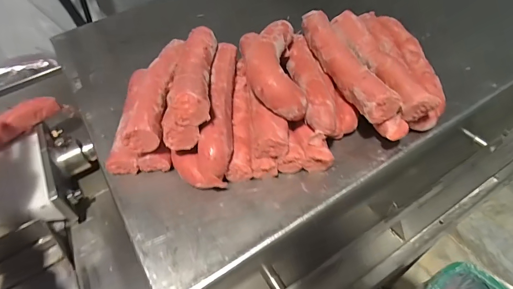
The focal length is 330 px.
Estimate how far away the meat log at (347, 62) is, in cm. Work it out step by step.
Endpoints: (302, 16), (393, 117)
Real size ≈ 17.6 cm
Size in the image = √((393 − 302)² + (117 − 16)²) = 136 px
Distance = focal length × real size ÷ size in the image = 330 × 17.6 ÷ 136 = 42.7 cm
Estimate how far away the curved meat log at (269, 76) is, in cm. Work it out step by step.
Endpoints: (275, 21), (293, 121)
Real size ≈ 11.8 cm
Size in the image = √((293 − 275)² + (121 − 21)²) = 102 px
Distance = focal length × real size ÷ size in the image = 330 × 11.8 ÷ 102 = 38.2 cm
